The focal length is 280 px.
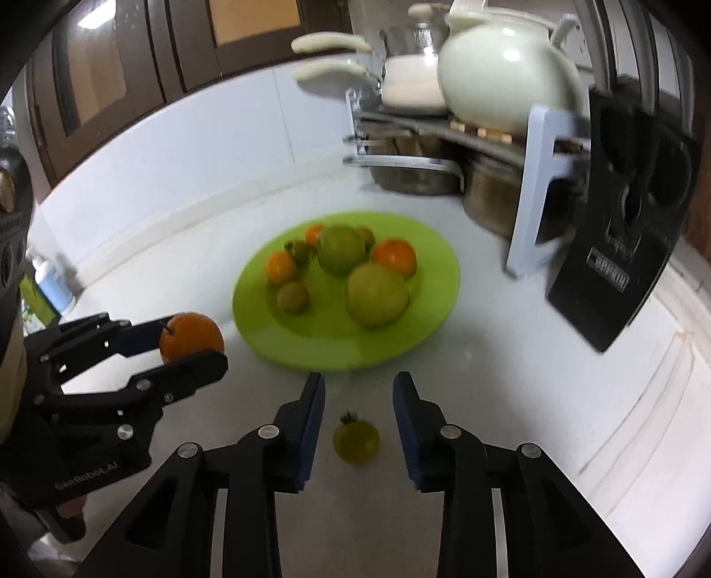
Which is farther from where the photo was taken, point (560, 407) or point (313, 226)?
point (313, 226)

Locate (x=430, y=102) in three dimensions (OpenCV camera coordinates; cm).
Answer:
(9.7, -25.0, 29.6)

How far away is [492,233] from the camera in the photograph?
12.14 inches

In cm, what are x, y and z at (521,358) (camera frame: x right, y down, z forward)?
(13.2, 5.3, 18.6)

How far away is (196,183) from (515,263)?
53.7cm

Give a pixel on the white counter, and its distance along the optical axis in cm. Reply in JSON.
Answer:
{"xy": [511, 378], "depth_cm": 17.5}

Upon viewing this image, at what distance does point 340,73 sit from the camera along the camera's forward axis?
1.317 ft

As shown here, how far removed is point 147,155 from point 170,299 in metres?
0.31

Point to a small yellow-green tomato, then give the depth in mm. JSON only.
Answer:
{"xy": [356, 441], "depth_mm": 145}

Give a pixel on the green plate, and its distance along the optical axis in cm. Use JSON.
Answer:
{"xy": [440, 284], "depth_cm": 23.4}

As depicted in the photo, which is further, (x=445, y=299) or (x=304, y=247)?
(x=304, y=247)

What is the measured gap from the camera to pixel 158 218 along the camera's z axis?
442 millimetres

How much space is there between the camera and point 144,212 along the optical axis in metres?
0.42

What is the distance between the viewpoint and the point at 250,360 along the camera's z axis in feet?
0.73

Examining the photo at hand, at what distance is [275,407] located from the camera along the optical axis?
0.19 metres

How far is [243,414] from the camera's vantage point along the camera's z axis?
0.19 metres

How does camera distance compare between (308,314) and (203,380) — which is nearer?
(203,380)

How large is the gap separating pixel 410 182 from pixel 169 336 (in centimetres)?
37.0

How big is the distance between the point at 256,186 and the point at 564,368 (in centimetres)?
54.4

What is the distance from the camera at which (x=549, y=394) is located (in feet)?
0.52
